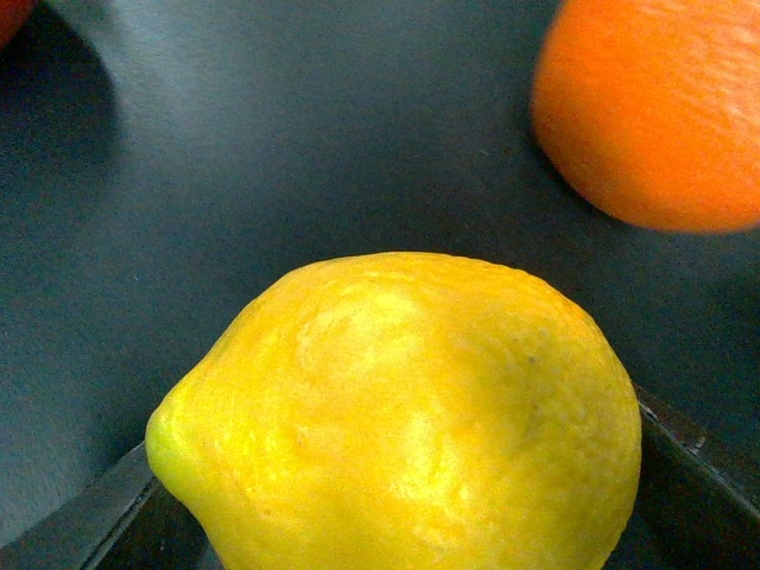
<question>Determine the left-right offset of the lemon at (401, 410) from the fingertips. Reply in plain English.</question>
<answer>The lateral offset of the lemon at (401, 410) from the gripper fingertips is 5 millimetres to the left.</answer>
